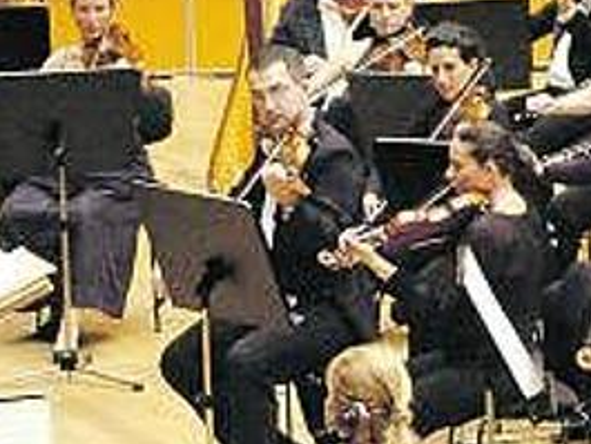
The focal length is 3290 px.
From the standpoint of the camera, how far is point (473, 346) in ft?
32.4

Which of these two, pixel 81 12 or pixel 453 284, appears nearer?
pixel 453 284

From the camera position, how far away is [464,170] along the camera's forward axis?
999 cm

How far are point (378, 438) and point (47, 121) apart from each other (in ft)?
15.1

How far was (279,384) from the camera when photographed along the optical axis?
35.0 feet

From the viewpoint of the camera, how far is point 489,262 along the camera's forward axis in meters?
9.80

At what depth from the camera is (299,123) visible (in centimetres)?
1088

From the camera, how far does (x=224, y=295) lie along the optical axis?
33.3ft

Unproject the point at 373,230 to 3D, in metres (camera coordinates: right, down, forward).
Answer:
(0.24, 0.03, 10.26)

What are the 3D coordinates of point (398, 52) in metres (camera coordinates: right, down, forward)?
(0.40, -0.67, 12.92)

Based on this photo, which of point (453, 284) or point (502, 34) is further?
point (502, 34)

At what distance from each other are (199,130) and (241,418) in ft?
24.4

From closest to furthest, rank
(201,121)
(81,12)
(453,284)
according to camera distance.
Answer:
(453,284)
(81,12)
(201,121)

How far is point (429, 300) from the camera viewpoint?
10.1 m

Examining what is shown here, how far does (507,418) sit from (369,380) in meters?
3.83

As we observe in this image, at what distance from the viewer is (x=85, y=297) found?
1296cm

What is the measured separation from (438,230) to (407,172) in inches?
15.8

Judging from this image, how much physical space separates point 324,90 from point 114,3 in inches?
35.2

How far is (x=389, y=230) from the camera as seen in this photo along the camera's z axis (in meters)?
10.2

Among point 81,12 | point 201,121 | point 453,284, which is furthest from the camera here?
point 201,121

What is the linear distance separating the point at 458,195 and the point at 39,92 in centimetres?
249

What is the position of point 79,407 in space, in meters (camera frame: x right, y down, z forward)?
(-0.80, 0.69, 12.23)
